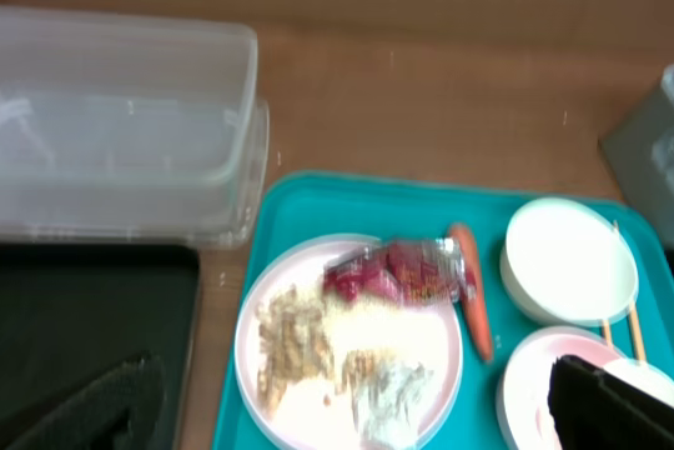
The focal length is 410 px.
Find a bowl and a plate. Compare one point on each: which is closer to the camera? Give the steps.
Bowl: at (569, 268), depth ≈ 35.9 cm
Plate: at (308, 424), depth ≈ 31.2 cm
Depths: 31.2 < 35.9
Answer: plate
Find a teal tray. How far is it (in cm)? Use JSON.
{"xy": [320, 204], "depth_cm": 41.8}
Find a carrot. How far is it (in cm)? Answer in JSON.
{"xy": [474, 310], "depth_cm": 35.7}
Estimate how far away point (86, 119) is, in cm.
44.5
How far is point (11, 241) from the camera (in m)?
0.349
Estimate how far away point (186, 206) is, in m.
0.343
